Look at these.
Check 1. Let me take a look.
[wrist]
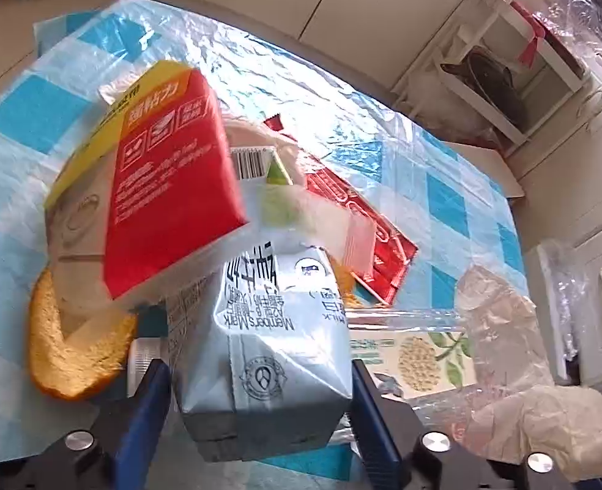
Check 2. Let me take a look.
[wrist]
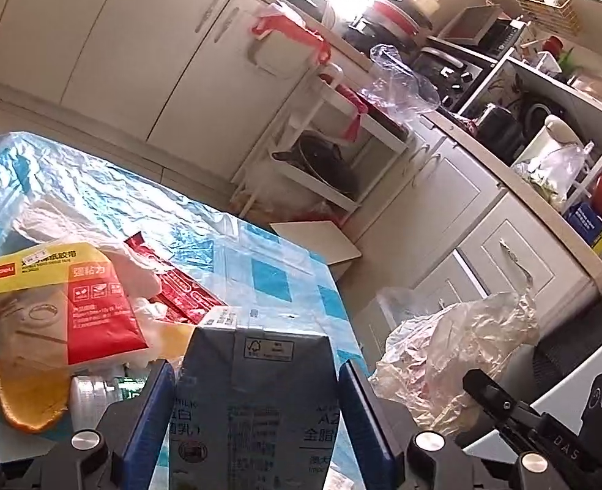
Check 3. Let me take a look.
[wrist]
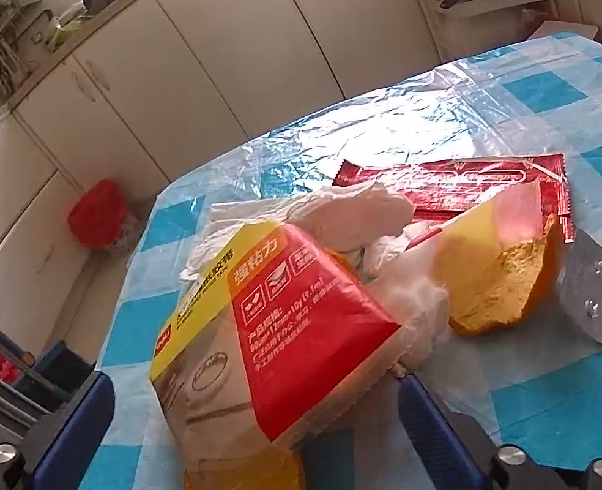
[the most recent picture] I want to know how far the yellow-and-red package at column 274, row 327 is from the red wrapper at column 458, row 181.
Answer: ~0.145 metres
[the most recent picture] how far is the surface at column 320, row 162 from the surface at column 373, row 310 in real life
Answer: I get 0.197 metres.
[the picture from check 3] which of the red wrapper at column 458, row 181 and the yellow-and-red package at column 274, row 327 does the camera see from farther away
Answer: The more distant is the red wrapper.
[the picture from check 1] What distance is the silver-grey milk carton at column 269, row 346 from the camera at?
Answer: Estimated at 0.091 metres.
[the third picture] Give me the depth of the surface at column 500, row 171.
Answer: Roughly 0.195 metres.
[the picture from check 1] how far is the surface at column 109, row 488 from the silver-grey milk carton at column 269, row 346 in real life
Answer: roughly 0.051 metres
